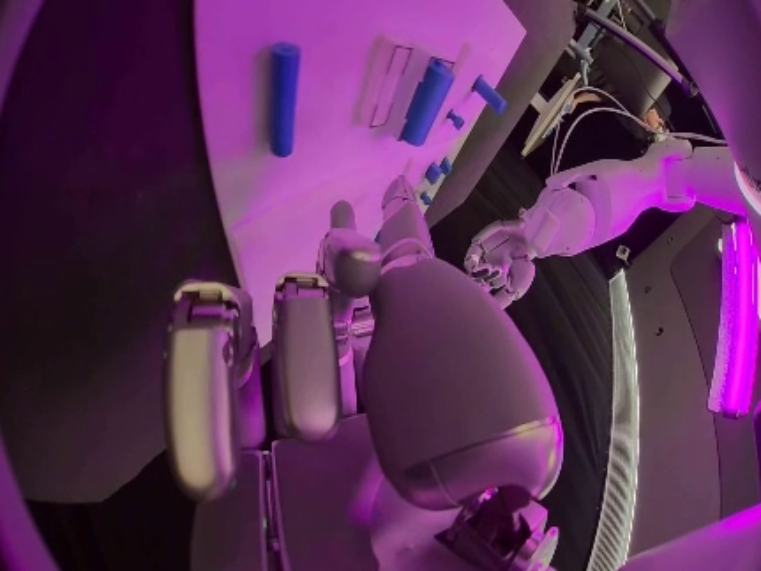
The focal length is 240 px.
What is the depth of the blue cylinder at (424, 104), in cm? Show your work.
Real size ≈ 6.2 cm
Edges: (407, 142), (444, 64)
Size in pixels = sqrt((444 - 407)^2 + (142 - 64)^2) = 86 px
Distance from the camera = focal length * real size / size in pixels = 240 * 6.2 / 86 = 17.3 cm
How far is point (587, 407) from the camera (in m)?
1.113
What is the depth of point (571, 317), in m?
1.414
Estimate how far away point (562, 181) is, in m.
0.298
